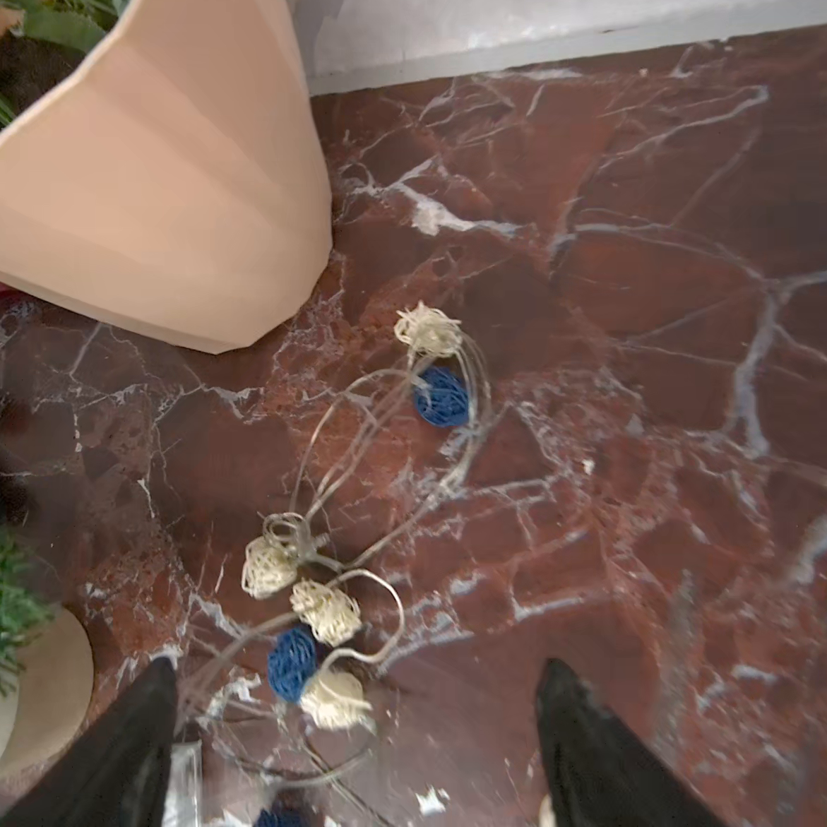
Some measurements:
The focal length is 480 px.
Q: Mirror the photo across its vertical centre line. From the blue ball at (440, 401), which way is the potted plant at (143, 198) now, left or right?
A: Right
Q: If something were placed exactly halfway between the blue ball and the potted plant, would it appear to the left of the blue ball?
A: Yes
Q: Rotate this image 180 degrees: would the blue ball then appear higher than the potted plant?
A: Yes
